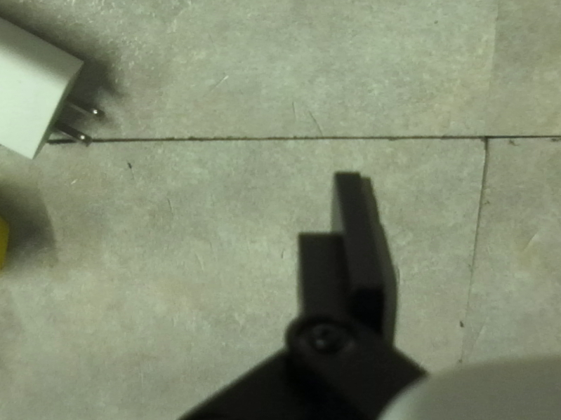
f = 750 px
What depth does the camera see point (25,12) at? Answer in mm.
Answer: 277 millimetres
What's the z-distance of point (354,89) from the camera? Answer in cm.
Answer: 28.8 centimetres
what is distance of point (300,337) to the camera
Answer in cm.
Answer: 10.7 centimetres
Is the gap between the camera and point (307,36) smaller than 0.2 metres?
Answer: No
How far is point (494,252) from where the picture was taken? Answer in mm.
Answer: 323 millimetres
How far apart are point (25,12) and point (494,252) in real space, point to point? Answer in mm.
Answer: 214 millimetres
